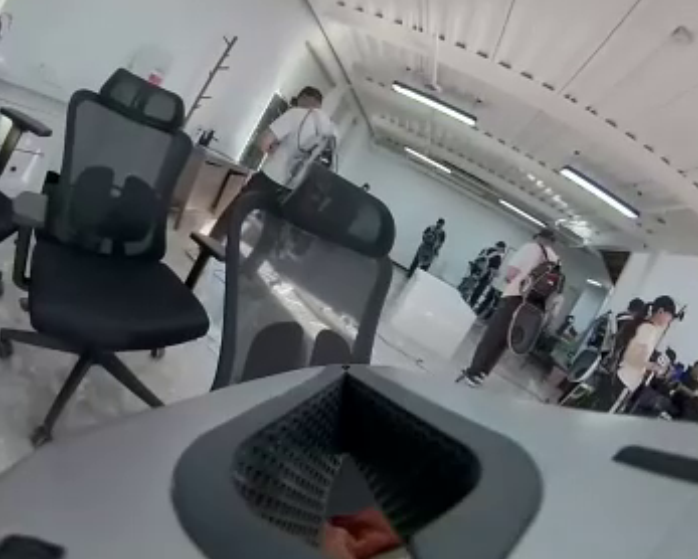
Input: What's the length of the vector from the spot at (232, 69) to the spot at (210, 183) (m)? Digits only.
Output: 1.19
Input: Is the spot at (145, 165) less than 2 m out from the lens?
Output: yes
Input: farther from camera: the spot at (232, 69) or the spot at (186, 43)?
Output: spot at (232, 69)
